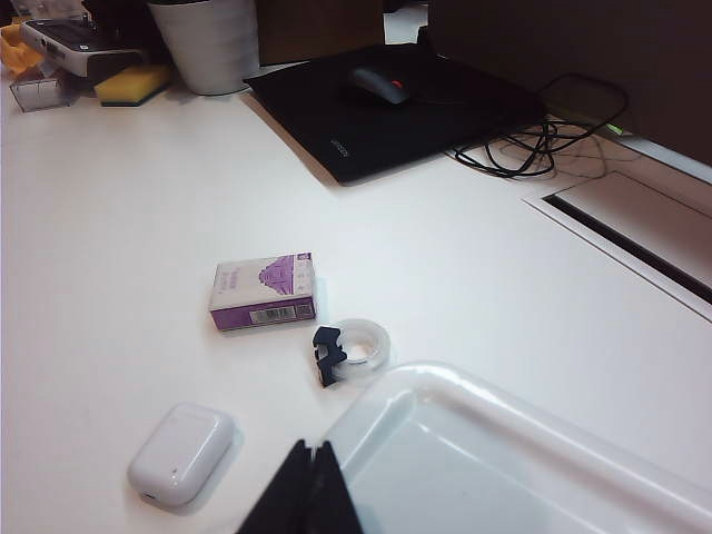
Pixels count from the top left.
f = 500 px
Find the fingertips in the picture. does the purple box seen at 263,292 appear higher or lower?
higher

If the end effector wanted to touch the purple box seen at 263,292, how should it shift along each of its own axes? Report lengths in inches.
left: 2.7 in, then down: 4.9 in, then forward: 9.3 in

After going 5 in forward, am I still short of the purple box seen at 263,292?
yes

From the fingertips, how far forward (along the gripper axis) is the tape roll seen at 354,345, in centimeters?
19.9 cm

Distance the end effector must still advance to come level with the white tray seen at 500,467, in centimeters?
11.2 cm

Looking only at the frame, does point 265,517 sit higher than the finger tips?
no

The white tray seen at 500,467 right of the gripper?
yes

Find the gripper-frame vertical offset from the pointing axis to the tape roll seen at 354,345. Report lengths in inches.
down: 5.6 in

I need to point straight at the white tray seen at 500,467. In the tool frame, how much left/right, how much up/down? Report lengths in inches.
right: 3.1 in, then down: 5.8 in

